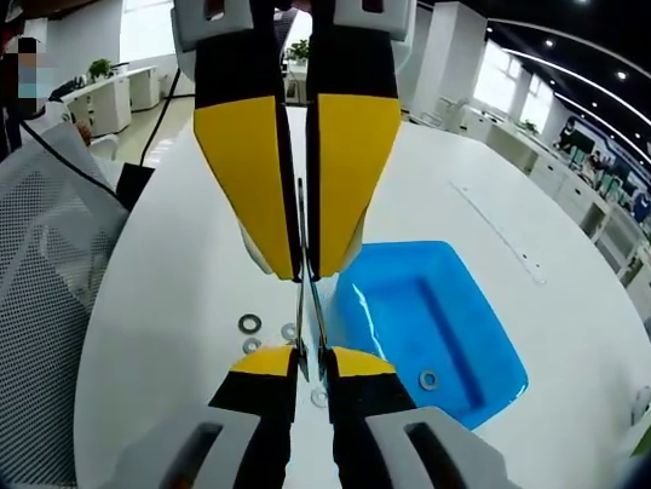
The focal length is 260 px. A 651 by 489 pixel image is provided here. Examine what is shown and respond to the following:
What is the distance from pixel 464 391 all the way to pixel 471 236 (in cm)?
25.4

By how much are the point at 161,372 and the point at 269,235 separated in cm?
17.2

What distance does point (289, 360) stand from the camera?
0.09 m

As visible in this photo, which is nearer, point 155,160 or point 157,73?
point 155,160

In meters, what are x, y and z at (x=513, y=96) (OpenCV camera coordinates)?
(3.990, -3.016, 3.591)

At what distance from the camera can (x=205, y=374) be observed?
158mm

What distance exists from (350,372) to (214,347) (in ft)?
0.45

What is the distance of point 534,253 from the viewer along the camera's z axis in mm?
360

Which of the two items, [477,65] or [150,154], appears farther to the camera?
[477,65]

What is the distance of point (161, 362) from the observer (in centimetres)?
15.4

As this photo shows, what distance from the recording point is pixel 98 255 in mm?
201

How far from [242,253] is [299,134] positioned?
387 mm

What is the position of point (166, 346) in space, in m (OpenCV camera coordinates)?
(-0.126, 0.084, 0.164)

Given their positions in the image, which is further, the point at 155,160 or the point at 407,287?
the point at 155,160

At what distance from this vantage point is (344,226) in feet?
0.21

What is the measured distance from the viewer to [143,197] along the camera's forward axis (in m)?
0.29

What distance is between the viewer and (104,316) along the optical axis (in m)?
0.16
